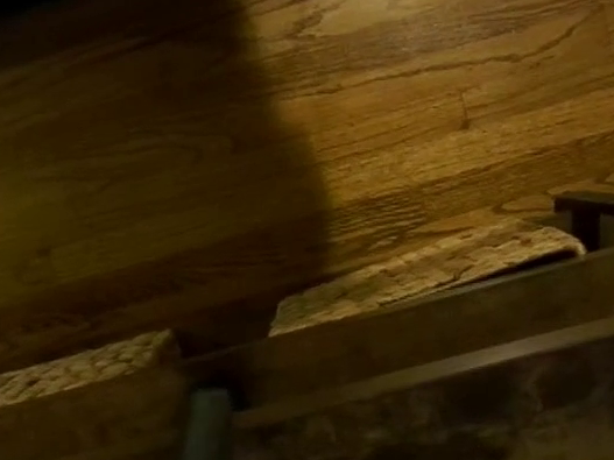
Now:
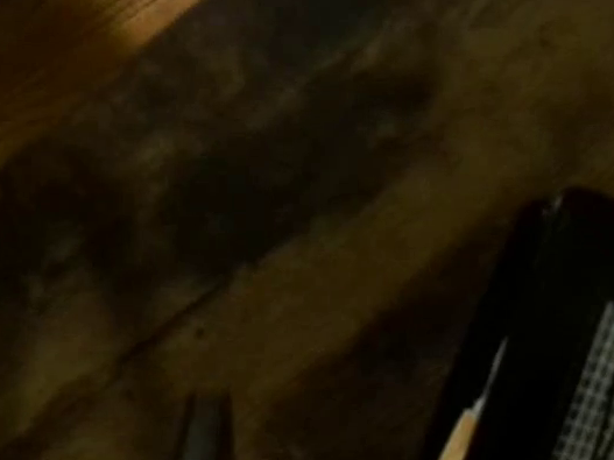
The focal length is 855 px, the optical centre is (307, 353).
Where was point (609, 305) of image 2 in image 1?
out of view
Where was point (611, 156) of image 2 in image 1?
out of view
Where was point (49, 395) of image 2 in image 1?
out of view
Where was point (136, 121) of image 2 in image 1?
[367, 415]
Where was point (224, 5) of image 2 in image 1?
[426, 385]
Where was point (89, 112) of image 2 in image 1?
[348, 404]
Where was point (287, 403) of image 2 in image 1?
out of view
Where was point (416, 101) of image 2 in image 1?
[490, 455]
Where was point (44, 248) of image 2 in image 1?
[301, 451]
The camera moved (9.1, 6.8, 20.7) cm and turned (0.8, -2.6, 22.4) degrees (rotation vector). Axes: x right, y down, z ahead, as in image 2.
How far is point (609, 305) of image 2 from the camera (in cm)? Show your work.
Same point in image 1: out of view, so can't triangulate
Depth by eye ≈ 16.0 cm
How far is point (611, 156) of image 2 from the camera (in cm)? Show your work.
Same point in image 1: out of view, so can't triangulate
Depth by eye ≈ 18.9 cm
